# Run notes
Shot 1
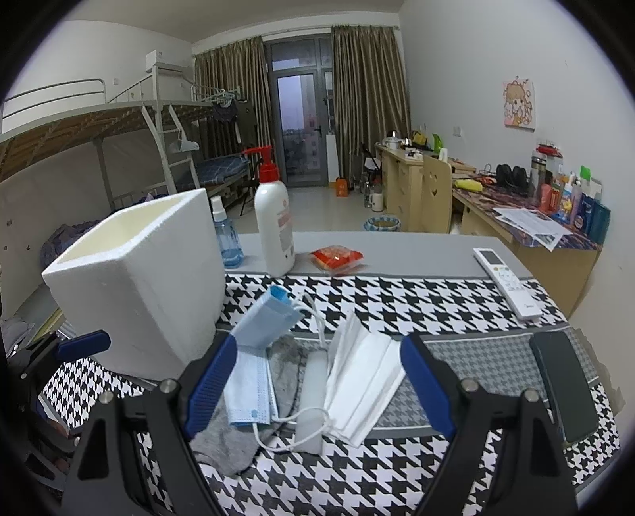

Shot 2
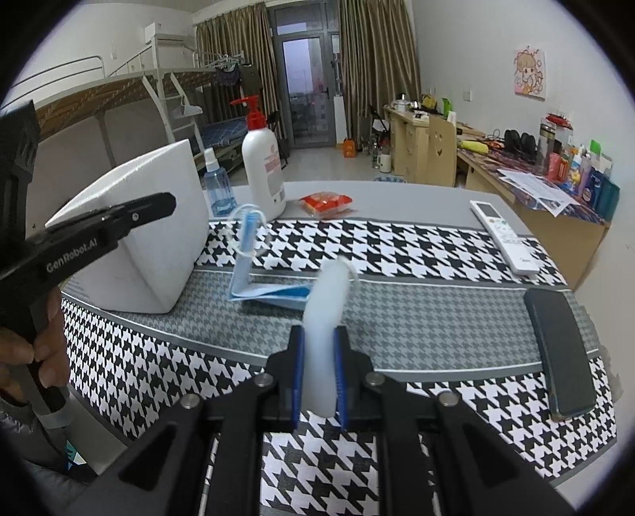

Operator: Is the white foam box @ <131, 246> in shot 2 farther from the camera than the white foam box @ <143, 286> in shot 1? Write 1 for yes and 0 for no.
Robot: 1
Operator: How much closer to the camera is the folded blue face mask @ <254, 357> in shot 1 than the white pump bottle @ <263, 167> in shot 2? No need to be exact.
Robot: 9 cm
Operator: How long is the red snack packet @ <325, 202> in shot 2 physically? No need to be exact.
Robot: 8 cm
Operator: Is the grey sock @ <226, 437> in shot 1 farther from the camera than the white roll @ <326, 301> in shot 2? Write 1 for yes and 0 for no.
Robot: 1
